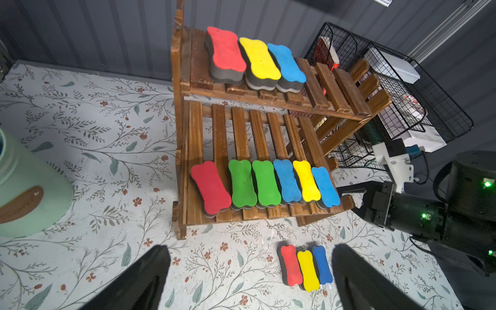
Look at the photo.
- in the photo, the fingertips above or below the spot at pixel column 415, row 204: below
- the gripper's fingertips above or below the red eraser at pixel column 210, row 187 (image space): below
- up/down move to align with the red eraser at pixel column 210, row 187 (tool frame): down by 5.8 centimeters
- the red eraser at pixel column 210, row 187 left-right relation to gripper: left
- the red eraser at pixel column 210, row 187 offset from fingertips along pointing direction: 13.2 centimeters
